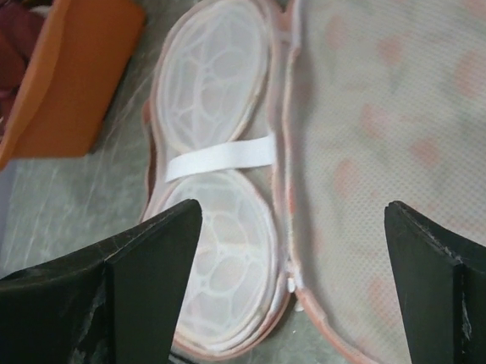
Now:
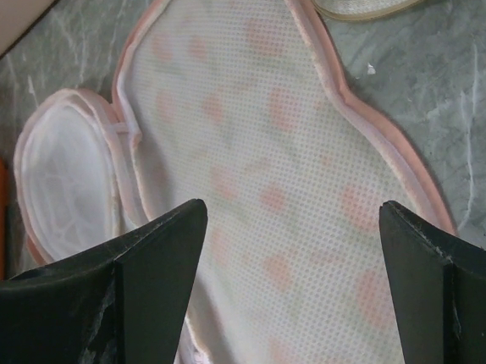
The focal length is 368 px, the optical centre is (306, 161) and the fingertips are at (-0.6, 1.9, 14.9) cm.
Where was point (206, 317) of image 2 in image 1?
[304, 234]
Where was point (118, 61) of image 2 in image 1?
out of view
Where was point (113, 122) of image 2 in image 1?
[280, 29]
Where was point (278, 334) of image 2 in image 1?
[383, 275]
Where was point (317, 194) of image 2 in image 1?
[477, 164]
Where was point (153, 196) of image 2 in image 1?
[293, 111]
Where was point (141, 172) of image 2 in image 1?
[292, 83]
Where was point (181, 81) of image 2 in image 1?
[364, 15]
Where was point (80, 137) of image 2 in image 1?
[241, 33]
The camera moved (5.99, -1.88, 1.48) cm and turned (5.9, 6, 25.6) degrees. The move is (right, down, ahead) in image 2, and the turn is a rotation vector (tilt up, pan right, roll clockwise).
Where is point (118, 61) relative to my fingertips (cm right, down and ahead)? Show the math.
In image 1: out of view, so can't triangulate
Estimated depth: about 30.2 cm
Right of the camera = (x - centre x) * depth / focal length = (118 - 306) * 30.2 / 368 = -15.4 cm
Down from the camera = (y - centre y) * depth / focal length = (61 - 161) * 30.2 / 368 = -8.2 cm
From the fingertips = (right, down, depth) - fingertips = (-15.4, -8.2, 30.2) - (-0.6, 1.9, 14.9) = (-14.8, -10.1, 15.3) cm
Between the fingers? no
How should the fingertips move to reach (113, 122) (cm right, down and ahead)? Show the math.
In image 1: (280, 29)
Lens distortion: small
With the camera's turn undone = (280, 29) rotated by (-5.9, -6, -25.6) degrees = (197, 99)
Shift in x = 197 - 113 = 84 px
Pixels from centre = 197 - 306 = -109 px
Depth = (focal length * move right - pixels from centre * move ahead) / shift = (368 * 5.99 - (-109) * 1.48) / 84 = (2204.32 - (-161.32)) / 84 = 2365.64 / 84 = 28.2 cm
Right of the camera: about -15.0 cm
Down from the camera: about -3.0 cm
From the fingertips = (right, down, depth) - fingertips = (-15.0, -3.0, 28.2) - (-0.6, 1.9, 14.9) = (-14.4, -4.9, 13.3) cm
Between the fingers? no
